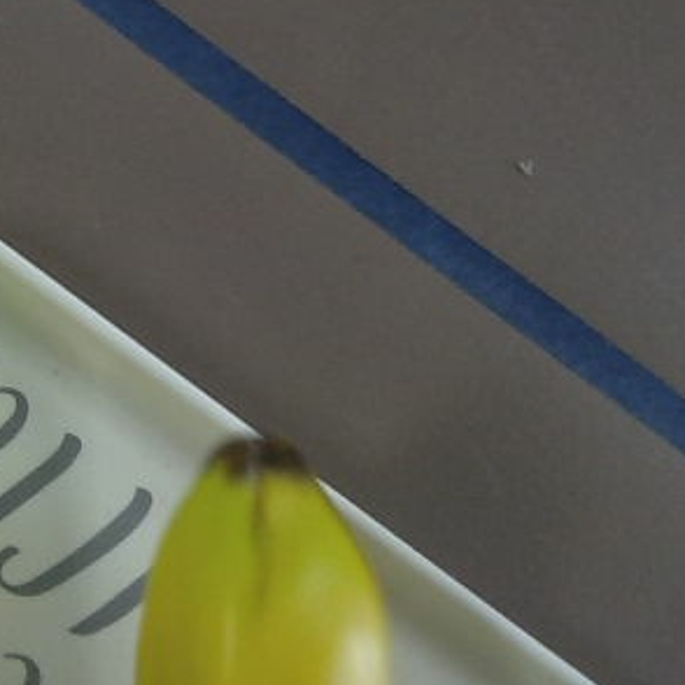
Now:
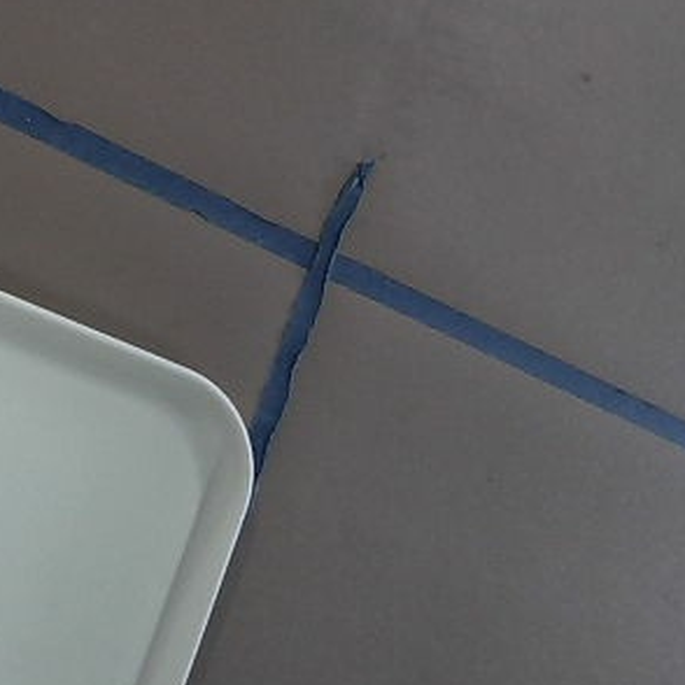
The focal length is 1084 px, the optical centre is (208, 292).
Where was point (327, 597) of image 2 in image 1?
out of view
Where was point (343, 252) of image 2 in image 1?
out of view
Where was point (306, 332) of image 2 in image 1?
out of view
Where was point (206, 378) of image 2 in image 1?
out of view
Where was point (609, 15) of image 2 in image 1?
out of view
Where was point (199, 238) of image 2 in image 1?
out of view
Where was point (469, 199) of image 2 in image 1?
out of view
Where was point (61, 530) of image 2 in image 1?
out of view
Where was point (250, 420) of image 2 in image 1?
out of view
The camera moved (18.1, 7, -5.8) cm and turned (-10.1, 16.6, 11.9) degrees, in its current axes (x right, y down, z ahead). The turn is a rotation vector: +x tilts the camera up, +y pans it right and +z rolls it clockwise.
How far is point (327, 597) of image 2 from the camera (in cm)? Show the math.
In image 1: out of view, so can't triangulate
Depth by eye ≈ 36.6 cm
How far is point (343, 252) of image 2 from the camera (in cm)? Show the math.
In image 1: out of view, so can't triangulate
Depth by eye ≈ 37.3 cm
